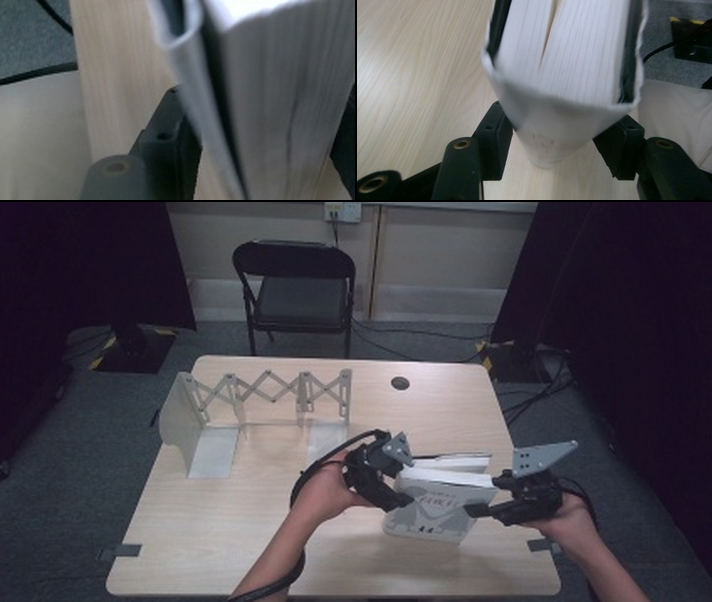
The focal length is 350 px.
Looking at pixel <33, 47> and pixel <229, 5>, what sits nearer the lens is pixel <229, 5>.
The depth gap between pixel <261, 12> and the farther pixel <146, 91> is 23.7 centimetres.
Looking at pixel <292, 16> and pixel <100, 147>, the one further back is pixel <100, 147>.
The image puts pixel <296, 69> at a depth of 7.5 centimetres.
